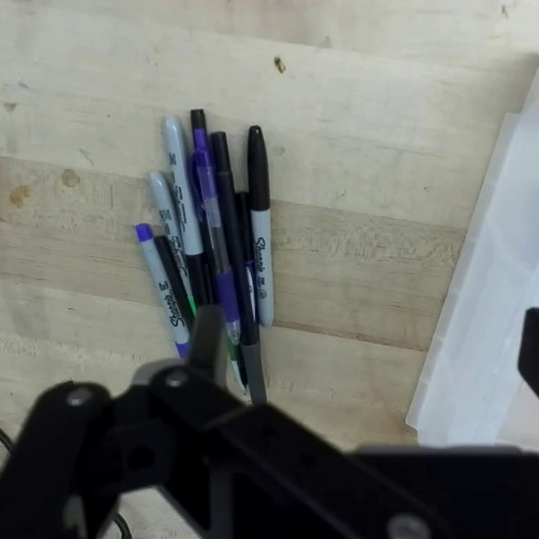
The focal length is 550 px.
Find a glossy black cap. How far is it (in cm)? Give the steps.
Pixel: (257, 167)
Endpoints: (255, 125), (260, 210)
Size in pixels = √((260 - 255)² + (210 - 125)²) = 85 px
Actual size ≈ 5.0 cm
Depth = focal length × actual size / size in pixels = 550 × 5.0 / 85 = 32.4 cm
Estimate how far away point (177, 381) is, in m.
0.113
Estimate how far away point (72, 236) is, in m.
0.375
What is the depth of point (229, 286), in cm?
34.8
